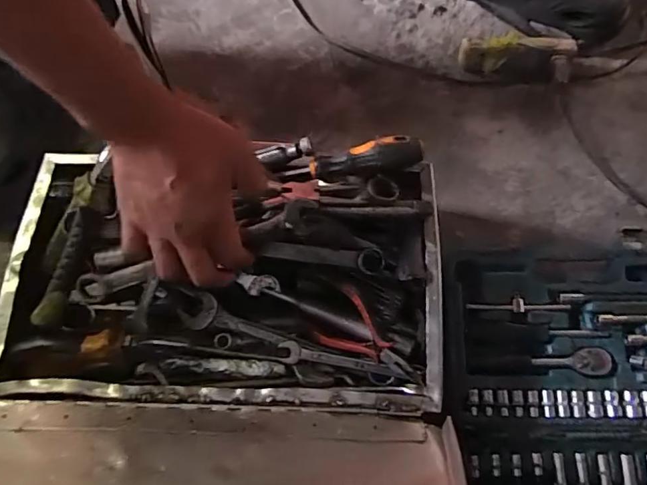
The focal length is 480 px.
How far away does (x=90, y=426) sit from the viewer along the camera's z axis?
1.275 ft

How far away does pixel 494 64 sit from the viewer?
60.1cm

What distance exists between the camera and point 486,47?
1.932ft

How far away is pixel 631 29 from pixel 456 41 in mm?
231

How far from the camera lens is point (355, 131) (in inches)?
23.12

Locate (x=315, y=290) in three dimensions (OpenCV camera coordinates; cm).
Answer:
(-0.8, 4.8, 48.6)

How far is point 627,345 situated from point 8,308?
1.944 ft

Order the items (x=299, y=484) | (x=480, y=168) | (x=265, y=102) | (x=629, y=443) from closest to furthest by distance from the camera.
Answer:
(x=299, y=484), (x=629, y=443), (x=480, y=168), (x=265, y=102)

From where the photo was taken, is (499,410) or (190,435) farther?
(499,410)

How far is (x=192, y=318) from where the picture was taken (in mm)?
469

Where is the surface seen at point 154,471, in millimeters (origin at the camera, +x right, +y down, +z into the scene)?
(-119, 163, 352)

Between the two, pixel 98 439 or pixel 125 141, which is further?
pixel 98 439

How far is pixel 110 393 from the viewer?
0.414 meters

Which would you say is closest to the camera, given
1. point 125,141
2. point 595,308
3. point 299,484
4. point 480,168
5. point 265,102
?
point 125,141

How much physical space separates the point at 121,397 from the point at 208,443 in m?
0.090

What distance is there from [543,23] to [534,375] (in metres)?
0.456

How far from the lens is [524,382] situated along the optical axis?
1.523 ft

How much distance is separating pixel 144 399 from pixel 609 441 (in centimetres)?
42.9

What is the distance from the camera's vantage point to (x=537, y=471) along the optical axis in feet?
1.436

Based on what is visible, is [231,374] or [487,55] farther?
[487,55]

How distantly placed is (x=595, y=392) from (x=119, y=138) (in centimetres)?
47.6

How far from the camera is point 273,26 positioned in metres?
0.682

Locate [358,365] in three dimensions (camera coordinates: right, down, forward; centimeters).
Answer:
(3.3, 11.3, 44.2)
